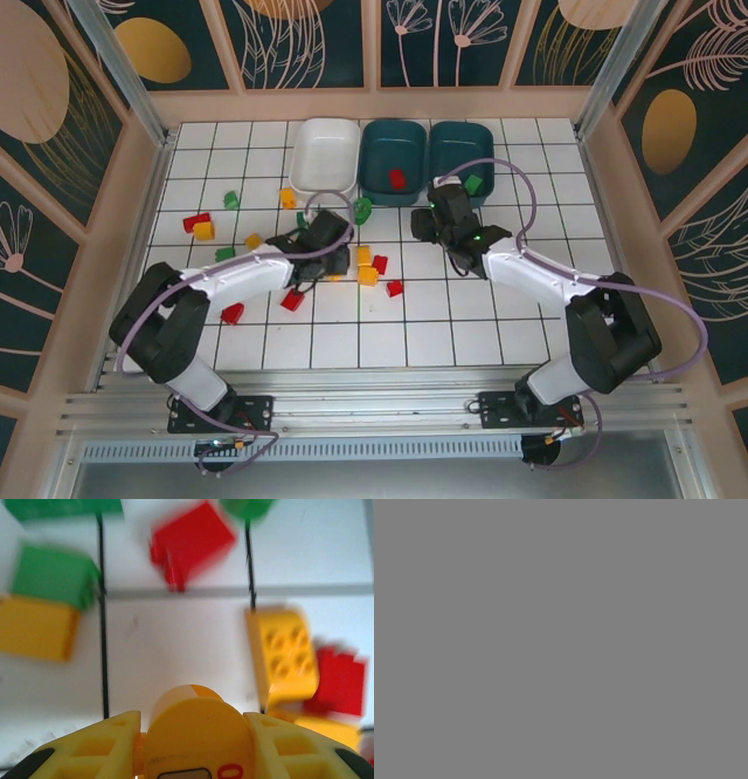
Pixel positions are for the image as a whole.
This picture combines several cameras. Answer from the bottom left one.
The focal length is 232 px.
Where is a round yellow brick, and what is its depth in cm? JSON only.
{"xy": [187, 703], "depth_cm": 7.3}
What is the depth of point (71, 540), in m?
0.147
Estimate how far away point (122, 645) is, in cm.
14.5
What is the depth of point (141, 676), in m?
0.145
